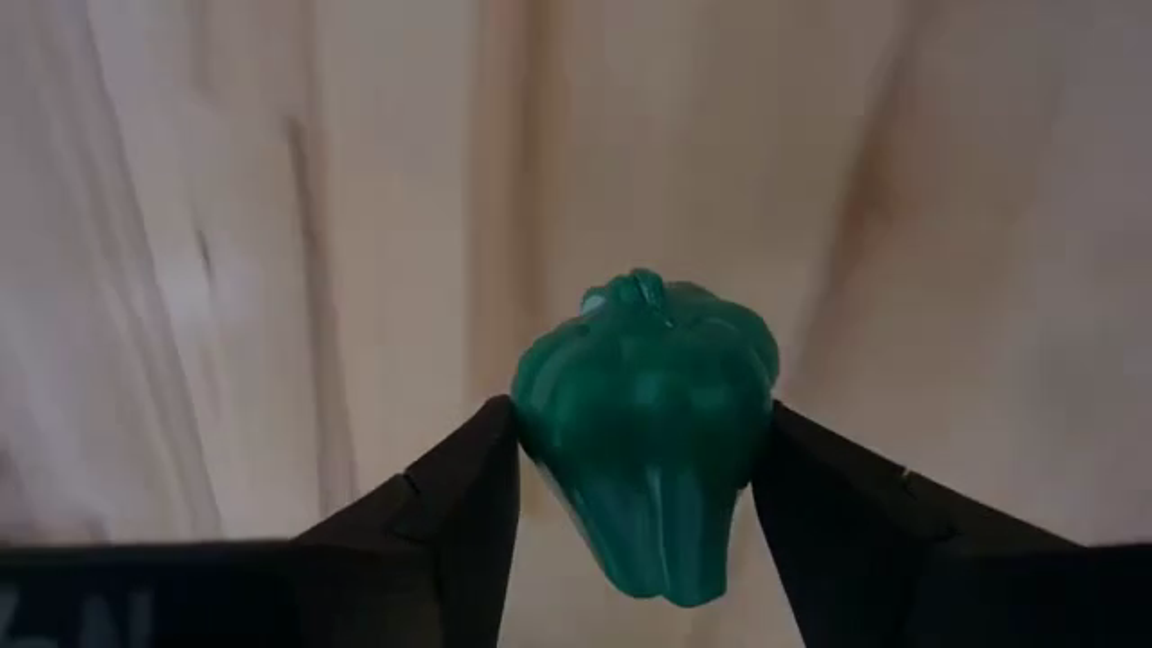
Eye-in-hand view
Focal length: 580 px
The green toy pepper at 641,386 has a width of 4.0 cm.
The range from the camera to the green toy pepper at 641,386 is 8.7 cm.
